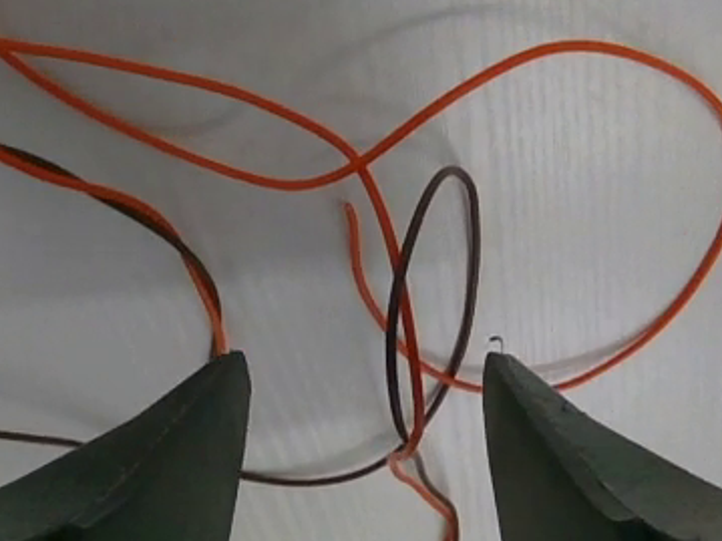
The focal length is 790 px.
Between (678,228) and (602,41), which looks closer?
(602,41)

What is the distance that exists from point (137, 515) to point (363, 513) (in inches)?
5.35

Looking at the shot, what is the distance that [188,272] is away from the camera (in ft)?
0.543

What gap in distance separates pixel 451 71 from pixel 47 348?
0.105 meters

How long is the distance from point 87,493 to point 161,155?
0.282ft

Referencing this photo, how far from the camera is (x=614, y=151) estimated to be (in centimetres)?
16.2

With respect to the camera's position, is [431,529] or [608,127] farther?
[431,529]

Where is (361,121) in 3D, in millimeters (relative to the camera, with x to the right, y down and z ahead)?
(-1, -29, 154)

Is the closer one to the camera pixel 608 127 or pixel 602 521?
pixel 602 521

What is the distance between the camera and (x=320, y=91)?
5.90 inches

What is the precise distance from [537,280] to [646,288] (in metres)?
0.027

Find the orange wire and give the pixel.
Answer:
(363, 163)

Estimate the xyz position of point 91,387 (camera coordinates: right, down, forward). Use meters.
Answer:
(-0.063, 0.027, 0.178)

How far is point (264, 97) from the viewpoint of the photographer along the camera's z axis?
14.9 cm

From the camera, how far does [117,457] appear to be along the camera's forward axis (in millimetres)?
92

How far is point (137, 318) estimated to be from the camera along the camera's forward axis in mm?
170

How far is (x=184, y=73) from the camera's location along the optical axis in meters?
0.145

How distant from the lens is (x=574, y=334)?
18.5cm

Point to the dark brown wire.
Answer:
[475, 228]
